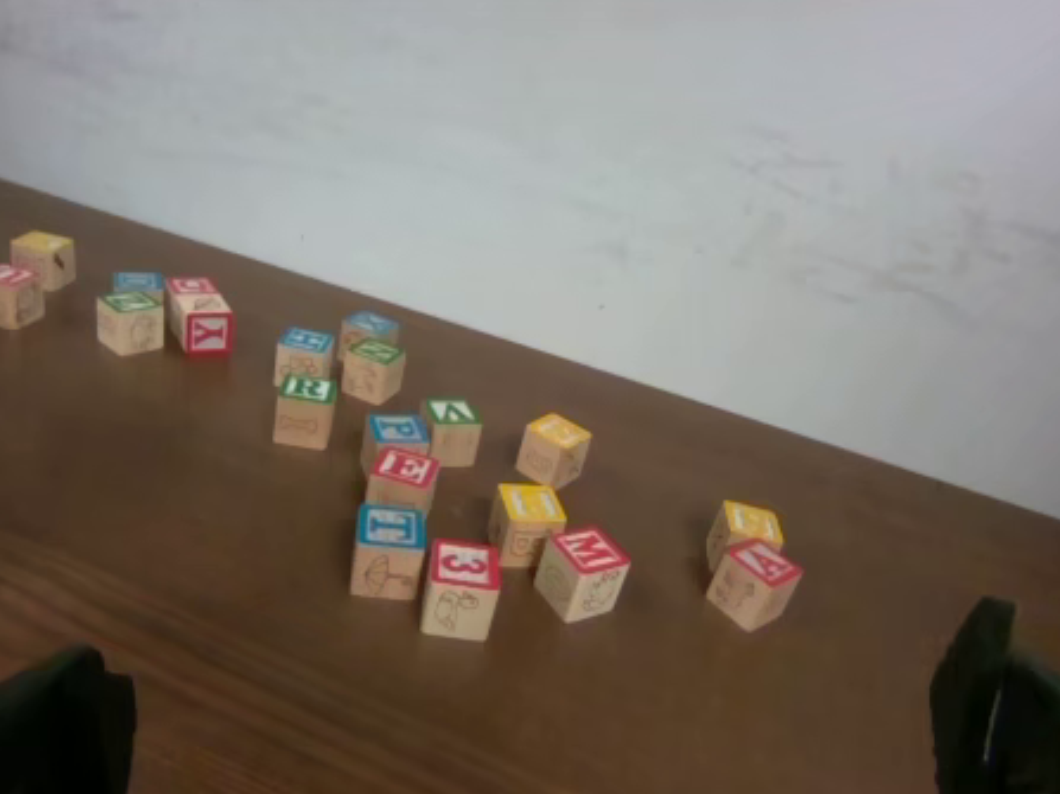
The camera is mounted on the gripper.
1. To blur out the blue-faced cube seen at 304,347 for privacy, which half of the image should I blur, left or right?
Left.
2. If the blue-faced cube seen at 304,347 were dragged vertically to the bottom of the photo, would the bottom-left quarter contain it?
Yes.
3. If you convert top-origin pixel y to y-up coordinates using y' = height - y, which has the smaller y', the blue-faced cube seen at 304,347 or the block seen at 463,588?
The block.
